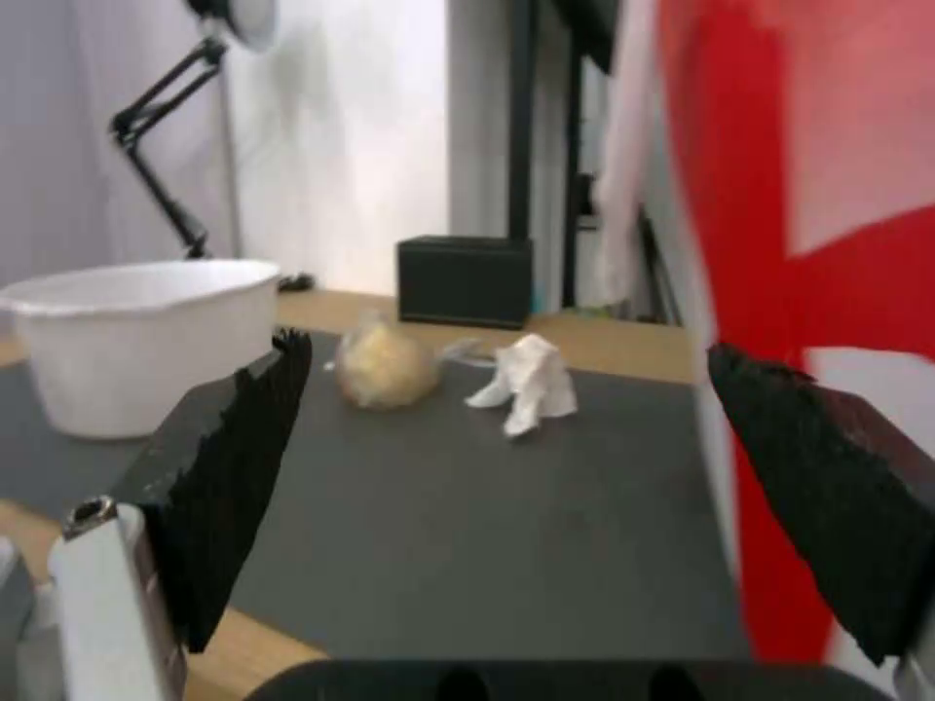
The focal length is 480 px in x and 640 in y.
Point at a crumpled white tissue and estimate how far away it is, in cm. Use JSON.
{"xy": [525, 383], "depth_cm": 41.9}
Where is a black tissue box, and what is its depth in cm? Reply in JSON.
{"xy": [465, 278], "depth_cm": 70.7}
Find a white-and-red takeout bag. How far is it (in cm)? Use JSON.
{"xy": [808, 195], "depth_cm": 13.5}
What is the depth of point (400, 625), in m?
0.253
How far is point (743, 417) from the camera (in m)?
0.112
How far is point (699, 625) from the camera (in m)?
0.253
